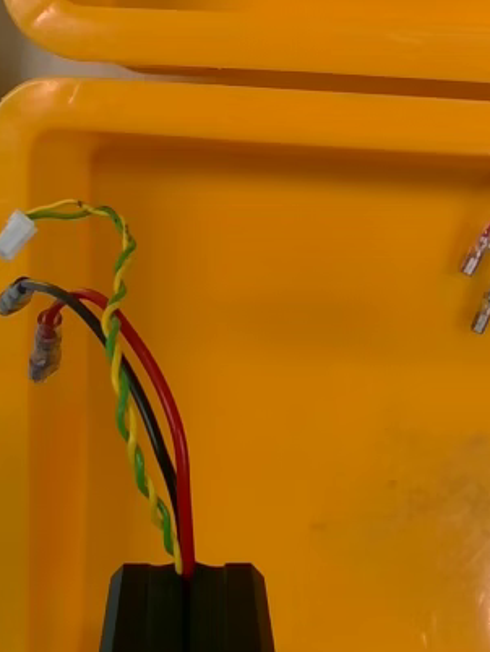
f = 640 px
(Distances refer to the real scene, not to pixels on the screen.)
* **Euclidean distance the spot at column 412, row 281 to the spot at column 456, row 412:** 58 millimeters
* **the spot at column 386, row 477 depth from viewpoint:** 280 millimeters
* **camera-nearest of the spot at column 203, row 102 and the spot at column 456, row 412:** the spot at column 203, row 102
